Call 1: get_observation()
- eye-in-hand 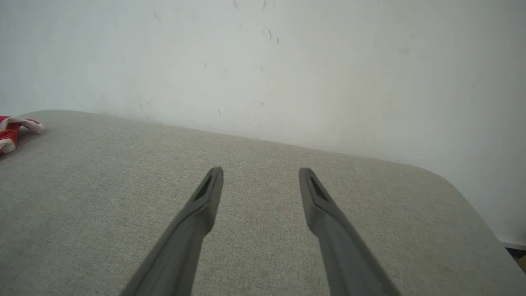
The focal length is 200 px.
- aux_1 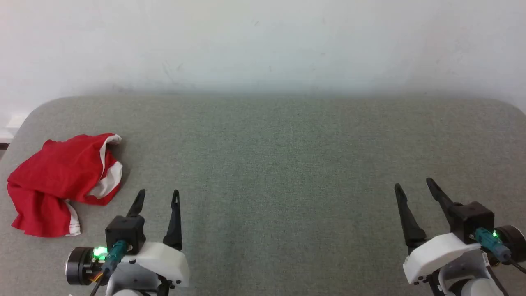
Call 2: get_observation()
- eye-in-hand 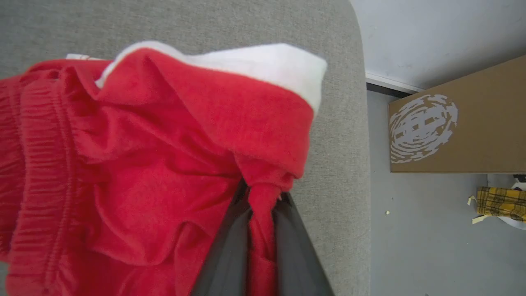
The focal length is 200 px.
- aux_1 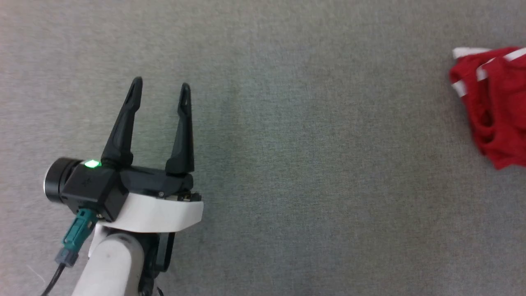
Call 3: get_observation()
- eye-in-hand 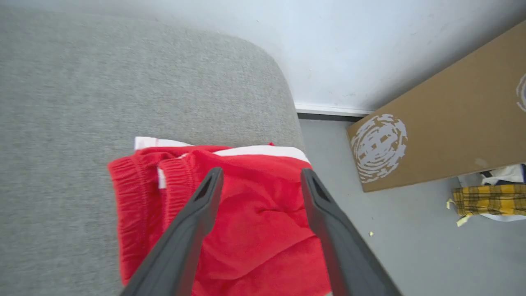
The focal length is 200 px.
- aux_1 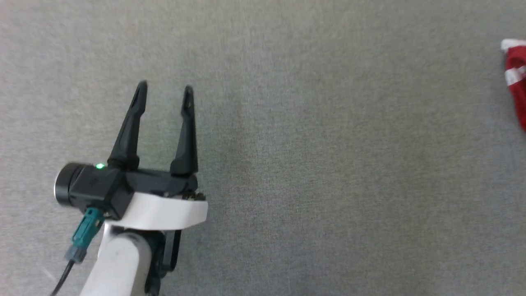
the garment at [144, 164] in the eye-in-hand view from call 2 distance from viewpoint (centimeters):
11.5
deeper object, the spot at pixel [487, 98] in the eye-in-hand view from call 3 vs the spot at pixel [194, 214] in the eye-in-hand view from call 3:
spot at pixel [487, 98] in the eye-in-hand view from call 3
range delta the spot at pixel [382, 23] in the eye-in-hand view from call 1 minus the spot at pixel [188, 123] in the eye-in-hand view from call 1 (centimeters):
-24.3
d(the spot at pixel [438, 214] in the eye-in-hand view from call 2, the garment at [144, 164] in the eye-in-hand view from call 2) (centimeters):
96.4
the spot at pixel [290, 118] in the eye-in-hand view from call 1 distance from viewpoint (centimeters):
53.9
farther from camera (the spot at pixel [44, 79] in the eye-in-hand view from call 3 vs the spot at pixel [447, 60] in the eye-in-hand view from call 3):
spot at pixel [447, 60] in the eye-in-hand view from call 3
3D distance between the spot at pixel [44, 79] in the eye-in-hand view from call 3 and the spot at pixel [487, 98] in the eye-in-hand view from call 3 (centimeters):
71.8
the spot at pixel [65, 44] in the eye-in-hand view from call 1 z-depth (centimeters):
57.4
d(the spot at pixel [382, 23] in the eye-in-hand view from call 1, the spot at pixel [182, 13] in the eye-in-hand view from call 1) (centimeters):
42.5
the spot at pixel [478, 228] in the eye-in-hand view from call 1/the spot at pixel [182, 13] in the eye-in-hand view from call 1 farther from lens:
spot at pixel [182, 13] in the eye-in-hand view from call 1
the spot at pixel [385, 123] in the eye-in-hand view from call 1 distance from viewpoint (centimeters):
48.7
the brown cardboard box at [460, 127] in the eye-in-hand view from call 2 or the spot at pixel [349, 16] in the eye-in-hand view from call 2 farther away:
brown cardboard box at [460, 127] in the eye-in-hand view from call 2
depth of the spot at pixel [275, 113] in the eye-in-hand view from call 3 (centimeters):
27.1
